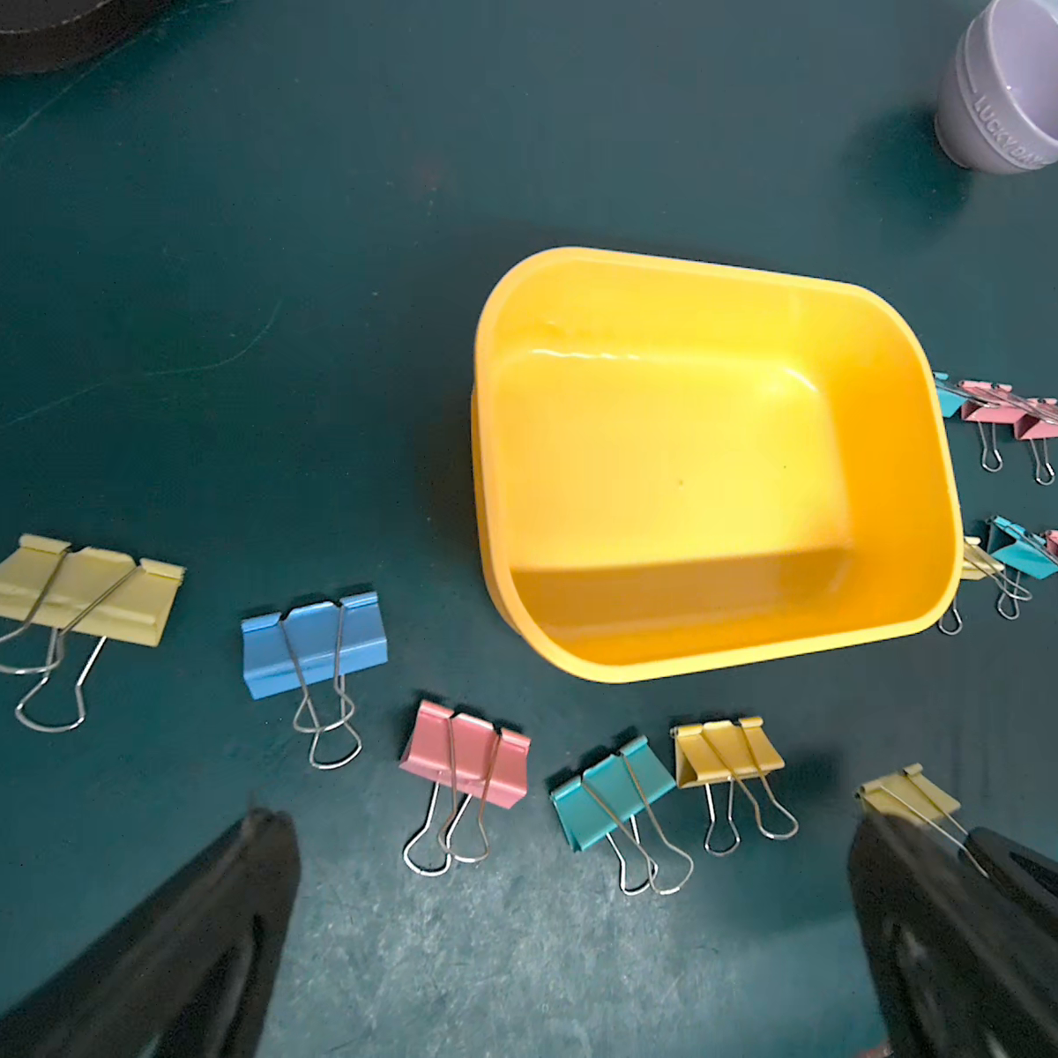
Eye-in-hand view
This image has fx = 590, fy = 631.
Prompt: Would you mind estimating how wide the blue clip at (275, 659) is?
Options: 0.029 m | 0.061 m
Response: 0.029 m

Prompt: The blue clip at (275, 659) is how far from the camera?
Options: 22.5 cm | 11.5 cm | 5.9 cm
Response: 22.5 cm

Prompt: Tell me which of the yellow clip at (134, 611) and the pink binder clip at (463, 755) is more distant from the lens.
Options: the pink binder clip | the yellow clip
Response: the pink binder clip

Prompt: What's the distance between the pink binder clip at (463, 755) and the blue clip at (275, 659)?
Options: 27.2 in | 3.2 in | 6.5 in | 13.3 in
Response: 3.2 in

